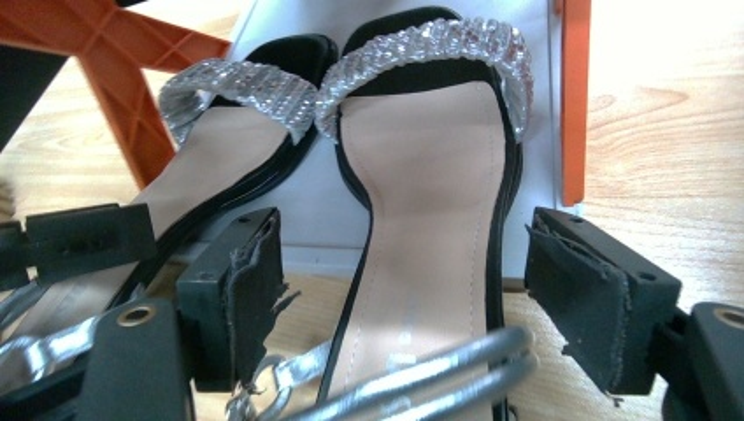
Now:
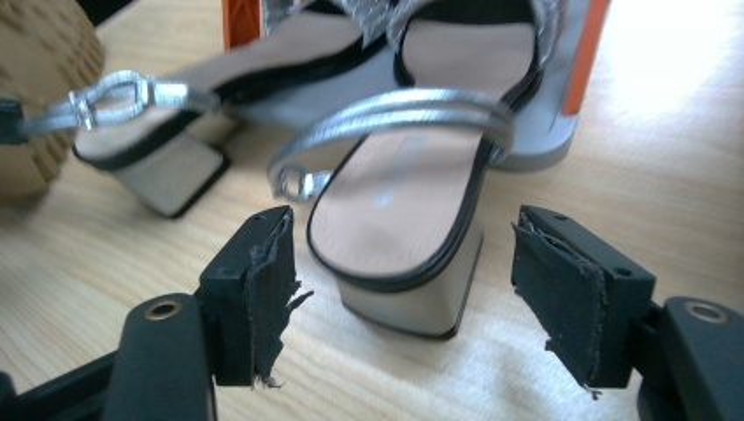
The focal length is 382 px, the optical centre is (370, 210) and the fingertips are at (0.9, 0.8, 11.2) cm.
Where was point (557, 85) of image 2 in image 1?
[542, 154]
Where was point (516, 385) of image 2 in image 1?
out of view
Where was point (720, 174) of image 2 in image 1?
out of view
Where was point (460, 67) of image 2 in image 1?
[422, 162]
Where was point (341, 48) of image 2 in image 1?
[270, 156]
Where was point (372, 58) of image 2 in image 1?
[310, 152]
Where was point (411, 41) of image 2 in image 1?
[349, 130]
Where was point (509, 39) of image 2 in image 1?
[467, 107]
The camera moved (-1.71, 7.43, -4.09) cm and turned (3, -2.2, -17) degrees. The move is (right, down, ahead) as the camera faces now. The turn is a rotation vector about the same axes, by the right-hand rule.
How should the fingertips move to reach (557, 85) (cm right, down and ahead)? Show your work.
In image 1: (542, 154)
Lens distortion: small
Corrected for the turn = (542, 154) rotated by (-3, 2.2, 17) degrees = (565, 229)
Disparity in y = 229 - 85 = 144 px
Pixels from centre = 229 - 210 = 19 px
Depth = (focal length * move down - pixels from centre * move ahead) / disparity = (382 * 7.43 - 19 * (-4.09)) / 144 = (2838.26 - (-77.71)) / 144 = 2915.97 / 144 = 20.2 cm
Right of the camera = (x - centre x) * depth / focal length = (557 - 370) * 20.2 / 382 = 9.9 cm
Down from the camera = (y - centre y) * depth / focal length = (85 - 210) * 20.2 / 382 = -6.6 cm
Offset = (right, down, depth) - fingertips = (9.9, -6.6, 20.2) - (0.9, 0.8, 11.2) = (9.0, -7.4, 9.0) cm
Would closing now pinch that exact spot? no
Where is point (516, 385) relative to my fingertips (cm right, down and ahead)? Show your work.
In image 1: out of view, so can't triangulate
Depth by eye: about 13.2 cm
Right of the camera = (x - centre x) * depth / focal length = (516 - 370) * 13.2 / 382 = 5.0 cm
Down from the camera = (y - centre y) * depth / focal length = (385 - 210) * 13.2 / 382 = 6.0 cm
Offset = (right, down, depth) - fingertips = (5.0, 6.0, 13.2) - (0.9, 0.8, 11.2) = (4.1, 5.2, 2.0) cm
Would closing now pinch that exact spot? no
